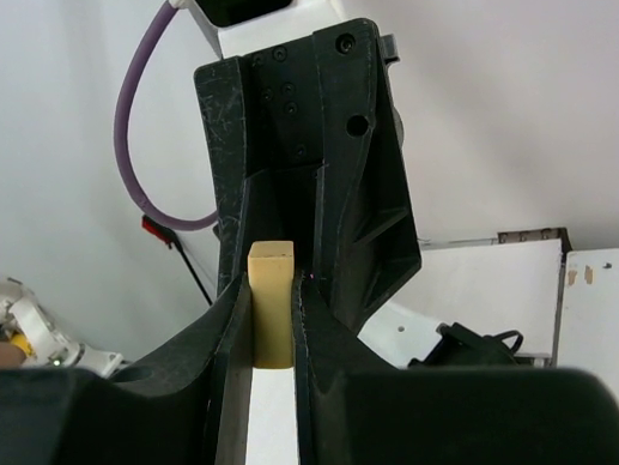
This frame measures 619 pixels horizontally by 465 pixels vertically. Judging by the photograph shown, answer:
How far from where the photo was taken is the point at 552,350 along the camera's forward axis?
0.542 meters

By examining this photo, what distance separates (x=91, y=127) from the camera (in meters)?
1.012

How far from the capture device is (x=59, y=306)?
181.5 centimetres

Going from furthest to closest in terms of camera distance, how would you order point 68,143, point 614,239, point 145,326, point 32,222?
point 145,326 → point 32,222 → point 68,143 → point 614,239

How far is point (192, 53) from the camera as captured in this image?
0.763 m

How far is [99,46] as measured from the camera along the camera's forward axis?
2.759 feet

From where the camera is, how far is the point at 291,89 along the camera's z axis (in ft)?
0.634

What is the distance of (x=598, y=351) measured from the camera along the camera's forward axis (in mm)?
513

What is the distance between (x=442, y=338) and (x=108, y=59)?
771mm

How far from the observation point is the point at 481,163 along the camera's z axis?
649 mm

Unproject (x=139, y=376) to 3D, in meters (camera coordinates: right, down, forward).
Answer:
(-0.025, 0.022, 0.070)

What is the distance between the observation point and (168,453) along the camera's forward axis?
0.178ft

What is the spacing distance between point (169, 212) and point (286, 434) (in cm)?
64.1

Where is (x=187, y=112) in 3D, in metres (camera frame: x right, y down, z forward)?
(-0.226, -0.223, 0.862)

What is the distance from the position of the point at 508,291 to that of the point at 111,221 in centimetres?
99.7

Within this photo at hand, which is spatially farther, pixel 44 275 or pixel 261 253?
pixel 44 275

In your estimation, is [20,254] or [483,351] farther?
[20,254]

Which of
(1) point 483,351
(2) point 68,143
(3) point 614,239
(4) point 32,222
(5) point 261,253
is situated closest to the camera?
(5) point 261,253

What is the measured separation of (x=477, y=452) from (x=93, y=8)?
0.937 m

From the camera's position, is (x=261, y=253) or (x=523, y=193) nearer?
(x=261, y=253)

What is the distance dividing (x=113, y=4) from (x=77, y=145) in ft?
1.374

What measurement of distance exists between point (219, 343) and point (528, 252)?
656mm

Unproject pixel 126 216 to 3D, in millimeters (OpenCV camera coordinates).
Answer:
(-471, -42, 1195)
